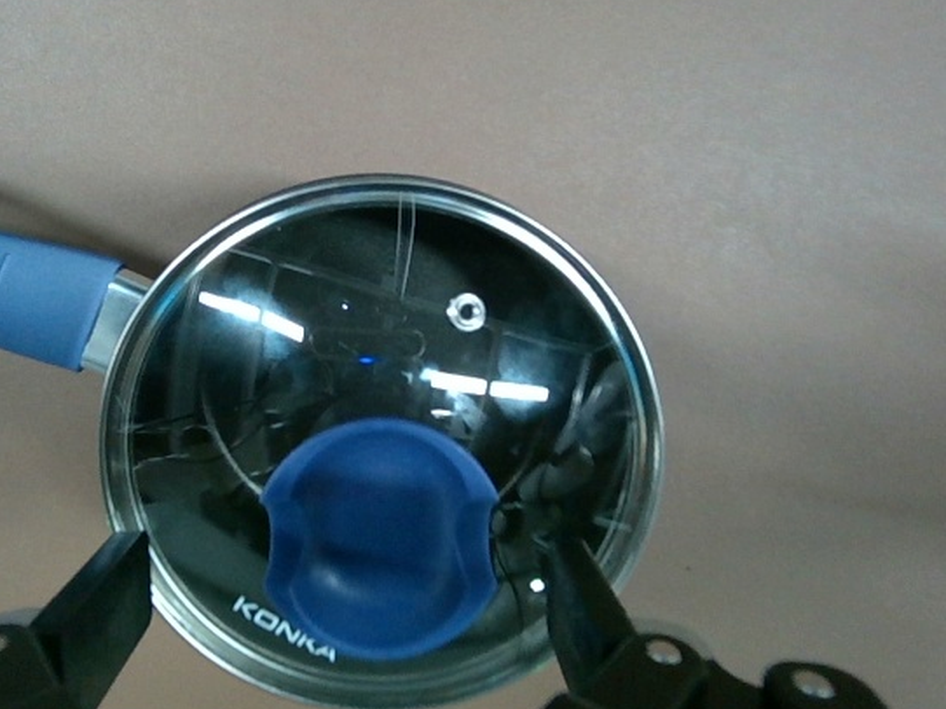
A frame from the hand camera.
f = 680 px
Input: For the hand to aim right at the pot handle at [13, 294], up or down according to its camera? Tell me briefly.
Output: Up.
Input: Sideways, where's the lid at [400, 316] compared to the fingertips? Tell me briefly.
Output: Looks like 0.012 meters right.
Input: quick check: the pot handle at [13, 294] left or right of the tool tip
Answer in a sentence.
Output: Pretty sure it's left.
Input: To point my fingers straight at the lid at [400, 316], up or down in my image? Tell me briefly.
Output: Up, in the camera frame.
